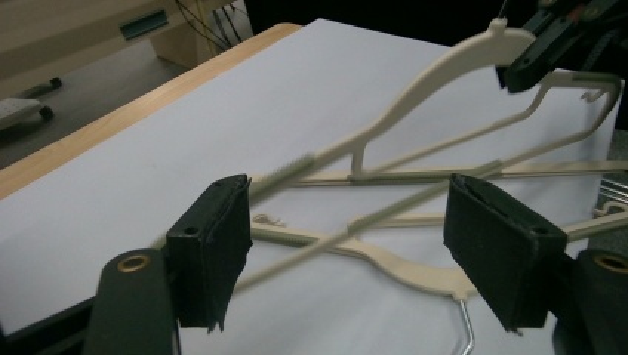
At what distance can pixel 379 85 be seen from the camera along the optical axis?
0.452 metres

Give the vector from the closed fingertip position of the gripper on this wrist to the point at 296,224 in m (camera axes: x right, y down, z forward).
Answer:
(-0.026, 0.035, 0.183)

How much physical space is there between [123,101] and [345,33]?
1.485 metres

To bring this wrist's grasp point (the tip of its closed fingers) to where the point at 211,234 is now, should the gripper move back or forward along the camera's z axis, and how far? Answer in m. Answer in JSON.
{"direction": "back", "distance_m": 0.040}

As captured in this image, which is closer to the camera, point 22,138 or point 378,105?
point 378,105

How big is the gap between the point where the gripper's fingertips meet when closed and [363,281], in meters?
0.161

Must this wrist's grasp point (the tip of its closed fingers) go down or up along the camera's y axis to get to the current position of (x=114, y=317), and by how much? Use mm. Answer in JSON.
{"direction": "down", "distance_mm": 16}

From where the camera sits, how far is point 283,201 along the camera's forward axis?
317 mm

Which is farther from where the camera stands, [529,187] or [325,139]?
[325,139]

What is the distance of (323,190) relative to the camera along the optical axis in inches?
12.75

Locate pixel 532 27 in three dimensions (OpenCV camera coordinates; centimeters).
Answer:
(12.8, -8.8, 18.7)

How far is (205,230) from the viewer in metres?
0.073

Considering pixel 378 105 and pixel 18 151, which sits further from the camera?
pixel 18 151

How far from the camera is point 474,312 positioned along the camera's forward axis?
0.757 ft

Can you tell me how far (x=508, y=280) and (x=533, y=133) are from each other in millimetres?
358

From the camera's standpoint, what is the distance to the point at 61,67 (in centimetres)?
119.2

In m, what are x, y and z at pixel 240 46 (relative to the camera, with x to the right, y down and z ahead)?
(-0.142, -0.253, 0.617)

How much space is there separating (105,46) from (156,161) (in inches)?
48.39

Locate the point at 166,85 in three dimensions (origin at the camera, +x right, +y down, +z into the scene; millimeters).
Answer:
(-247, -155, 534)

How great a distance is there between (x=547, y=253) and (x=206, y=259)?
72 mm

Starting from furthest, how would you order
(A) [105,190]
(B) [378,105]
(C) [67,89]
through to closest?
(C) [67,89] → (B) [378,105] → (A) [105,190]

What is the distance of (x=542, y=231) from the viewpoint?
6.7 cm

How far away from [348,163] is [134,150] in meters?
0.261

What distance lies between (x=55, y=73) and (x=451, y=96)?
4.613 feet

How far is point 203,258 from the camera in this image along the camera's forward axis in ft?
0.231

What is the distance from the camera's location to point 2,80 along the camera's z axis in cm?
108.3

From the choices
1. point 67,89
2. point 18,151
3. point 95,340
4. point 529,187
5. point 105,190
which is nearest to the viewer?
point 95,340
